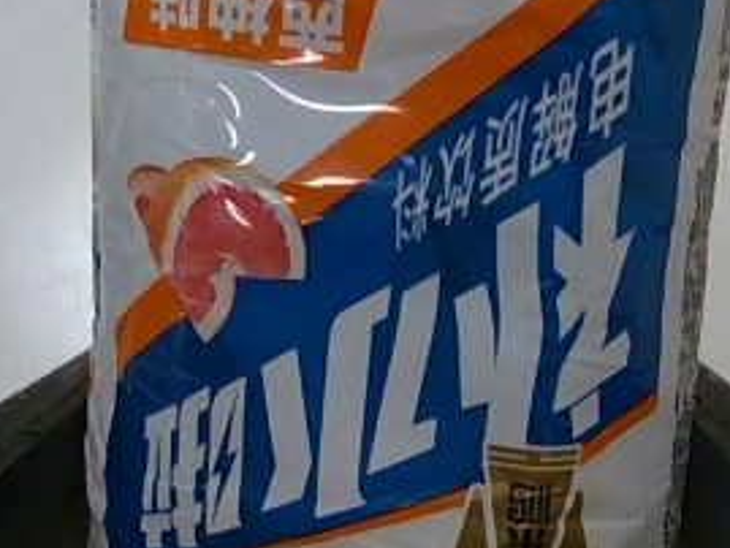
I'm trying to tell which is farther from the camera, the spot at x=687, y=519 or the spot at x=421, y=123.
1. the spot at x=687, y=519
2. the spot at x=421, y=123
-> 1
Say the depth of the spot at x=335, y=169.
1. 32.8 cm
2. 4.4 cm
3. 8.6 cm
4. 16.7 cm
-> 3
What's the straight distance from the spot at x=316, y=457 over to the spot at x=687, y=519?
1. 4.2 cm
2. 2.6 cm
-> 1
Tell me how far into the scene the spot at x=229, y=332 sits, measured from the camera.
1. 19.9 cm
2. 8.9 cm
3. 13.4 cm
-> 2
